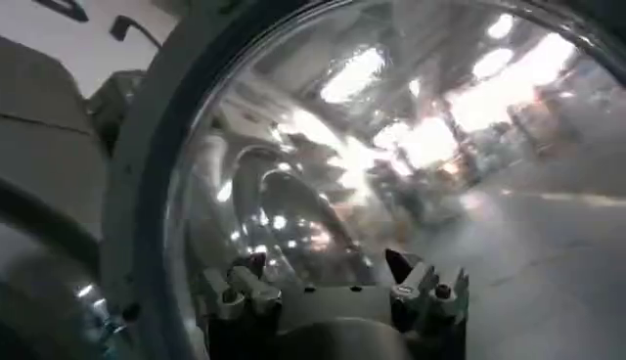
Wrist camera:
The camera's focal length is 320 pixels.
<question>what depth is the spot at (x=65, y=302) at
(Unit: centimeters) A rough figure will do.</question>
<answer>29cm</answer>
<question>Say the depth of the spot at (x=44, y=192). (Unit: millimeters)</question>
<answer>319mm</answer>
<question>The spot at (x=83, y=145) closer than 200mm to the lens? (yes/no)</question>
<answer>no</answer>
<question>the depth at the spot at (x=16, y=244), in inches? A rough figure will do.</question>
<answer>11in</answer>
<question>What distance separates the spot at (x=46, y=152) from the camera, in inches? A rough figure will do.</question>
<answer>14in</answer>
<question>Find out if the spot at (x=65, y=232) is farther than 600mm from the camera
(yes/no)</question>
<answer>no</answer>
